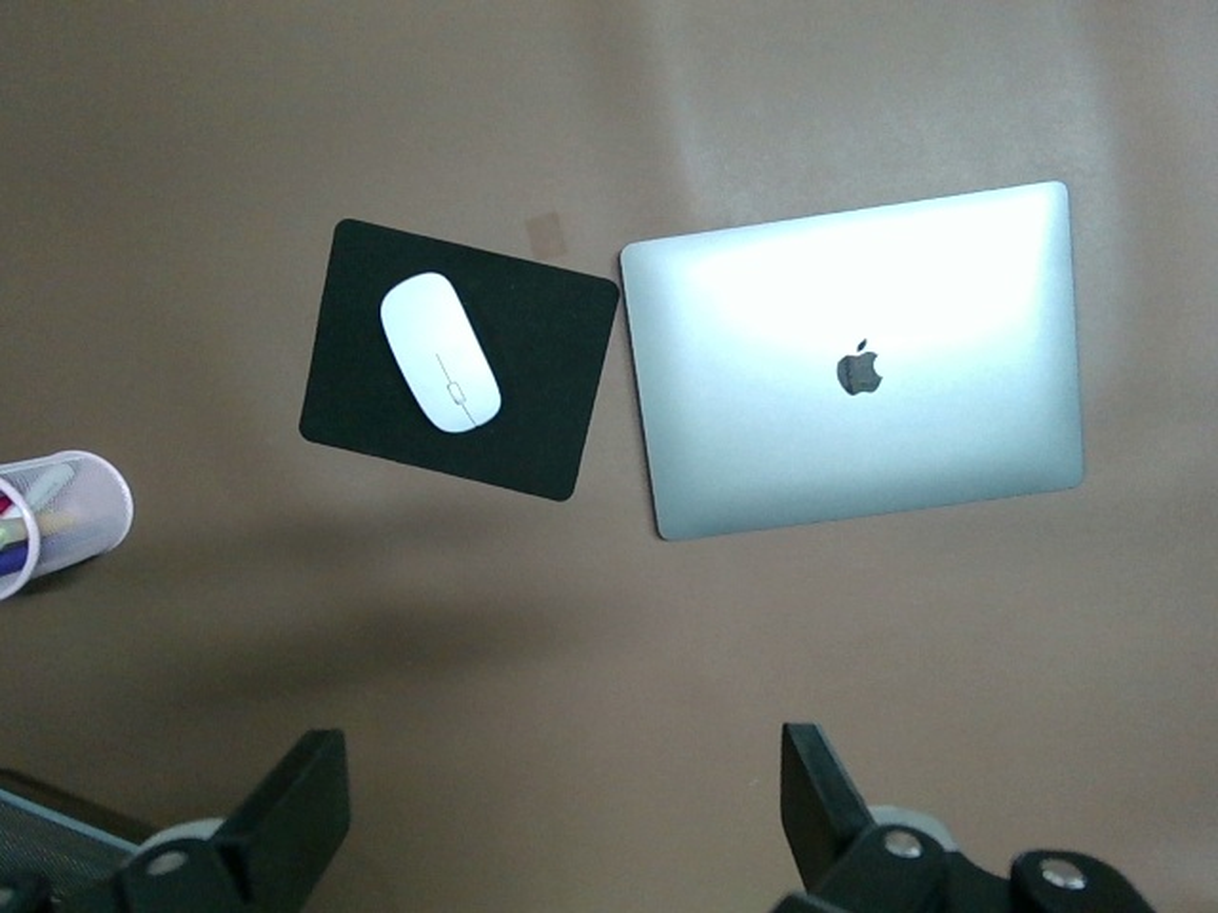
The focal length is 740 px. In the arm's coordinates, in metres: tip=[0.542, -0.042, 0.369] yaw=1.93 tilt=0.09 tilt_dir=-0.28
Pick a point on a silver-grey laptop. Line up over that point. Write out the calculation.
Silver-grey laptop: at (840, 366)
Where the gripper would land: (628, 470)
Gap right in the image ≈ 0.147 m
Gap up in the image ≈ 0.073 m
Image right, in the arm's axes = (cos(yaw), sin(yaw)) = (cos(1.93), sin(1.93)) = (-0.352, 0.936)
Image up, in the arm's axes = (-sin(yaw), cos(yaw)) = (-0.936, -0.352)
Move = gap right * image right + gap up * image up = 0.147 * (-0.352, 0.936) + 0.073 * (-0.936, -0.352) = (-0.120, 0.112) m
Goal = tip + move = (0.542, -0.042) + (-0.120, 0.112) = (0.422, 0.070) m
Length of the move = sqrt((-0.120)^2 + 0.112^2) = 0.164 m
Lined up to begin with (within 0.02 m)? 0.164 >= 0.02, so no
